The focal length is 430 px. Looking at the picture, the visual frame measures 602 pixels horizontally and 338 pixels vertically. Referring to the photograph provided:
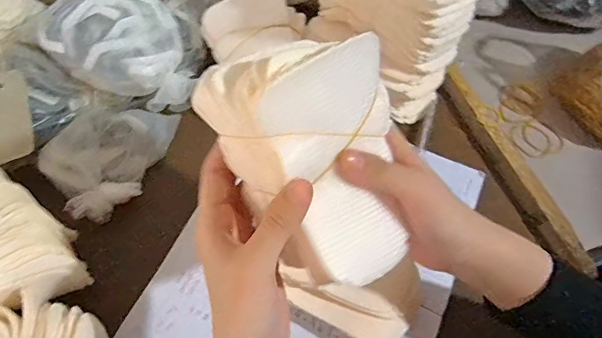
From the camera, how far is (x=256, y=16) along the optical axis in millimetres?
489

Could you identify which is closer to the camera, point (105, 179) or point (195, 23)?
point (105, 179)

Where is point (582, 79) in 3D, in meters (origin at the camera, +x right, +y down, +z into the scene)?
(0.308, -0.099, 0.521)

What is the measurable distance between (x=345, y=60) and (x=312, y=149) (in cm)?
5.3

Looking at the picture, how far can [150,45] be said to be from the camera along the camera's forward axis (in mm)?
457

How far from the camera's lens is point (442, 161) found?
0.50 m

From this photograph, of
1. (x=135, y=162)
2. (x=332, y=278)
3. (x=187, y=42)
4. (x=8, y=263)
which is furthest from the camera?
(x=187, y=42)

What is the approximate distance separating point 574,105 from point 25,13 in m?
0.65

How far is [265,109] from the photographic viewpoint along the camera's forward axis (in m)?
0.22

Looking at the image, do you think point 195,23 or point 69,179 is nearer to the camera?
point 69,179

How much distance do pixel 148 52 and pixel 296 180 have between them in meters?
0.31

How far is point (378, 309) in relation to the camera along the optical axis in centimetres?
37.0

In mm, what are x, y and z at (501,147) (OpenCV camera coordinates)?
(217, -24, 505)

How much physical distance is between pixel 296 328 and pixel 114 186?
22.3 cm

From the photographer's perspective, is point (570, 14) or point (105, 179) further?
point (570, 14)

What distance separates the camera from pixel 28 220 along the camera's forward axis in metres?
0.32

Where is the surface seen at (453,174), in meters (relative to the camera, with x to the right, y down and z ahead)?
(0.163, 0.006, 0.493)

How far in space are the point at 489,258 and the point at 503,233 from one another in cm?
2.4

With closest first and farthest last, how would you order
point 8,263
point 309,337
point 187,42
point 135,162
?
point 8,263
point 309,337
point 135,162
point 187,42

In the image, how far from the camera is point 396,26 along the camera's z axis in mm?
446

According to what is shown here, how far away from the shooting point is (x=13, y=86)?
0.42 meters

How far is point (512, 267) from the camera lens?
0.30 m

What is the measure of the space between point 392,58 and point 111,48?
0.30m
